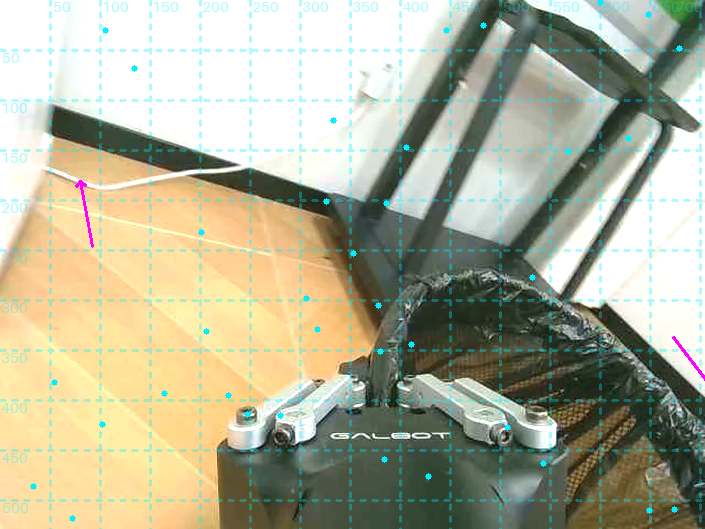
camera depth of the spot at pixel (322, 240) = 1014 mm
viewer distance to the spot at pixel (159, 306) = 624 mm
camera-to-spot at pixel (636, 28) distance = 1042 mm
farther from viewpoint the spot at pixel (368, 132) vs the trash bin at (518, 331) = The spot at pixel (368, 132)
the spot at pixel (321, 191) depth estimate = 1073 mm
